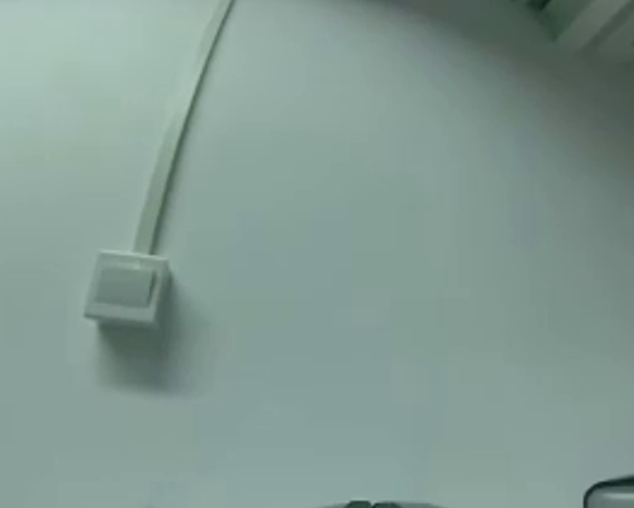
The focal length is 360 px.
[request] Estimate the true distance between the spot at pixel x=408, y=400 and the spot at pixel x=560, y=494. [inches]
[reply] 13.2
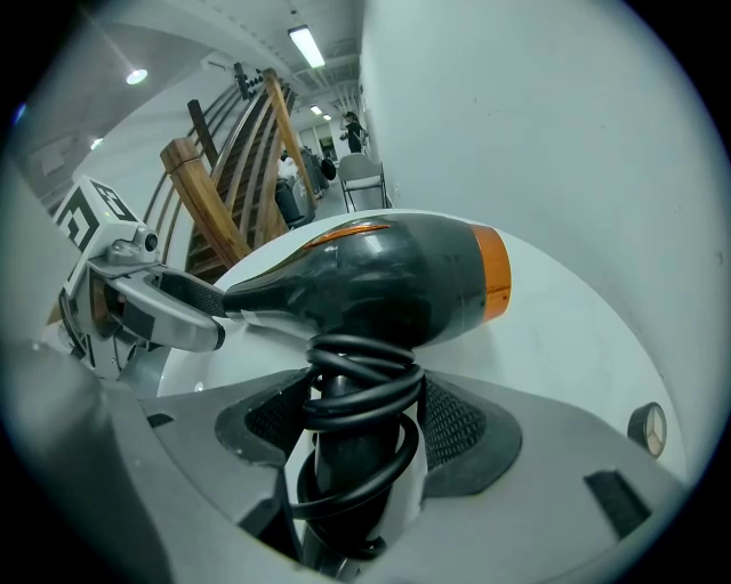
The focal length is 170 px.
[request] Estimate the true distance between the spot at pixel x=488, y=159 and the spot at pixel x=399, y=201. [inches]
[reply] 53.3
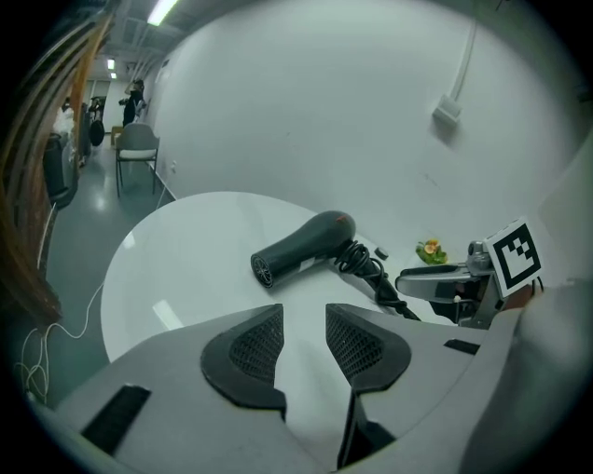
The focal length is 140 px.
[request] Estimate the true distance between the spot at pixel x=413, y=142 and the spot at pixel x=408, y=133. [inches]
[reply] 1.4
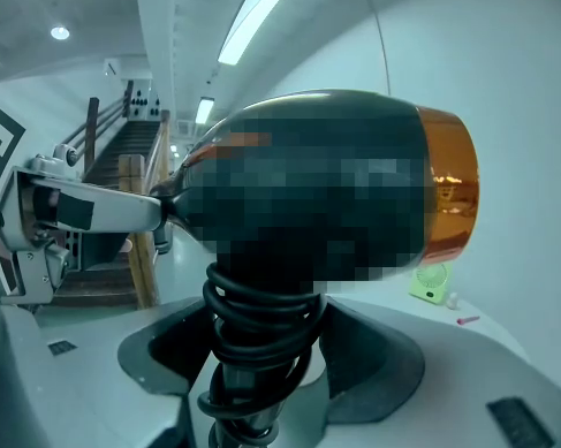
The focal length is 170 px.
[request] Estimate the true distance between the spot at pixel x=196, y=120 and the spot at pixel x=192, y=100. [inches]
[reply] 15.5
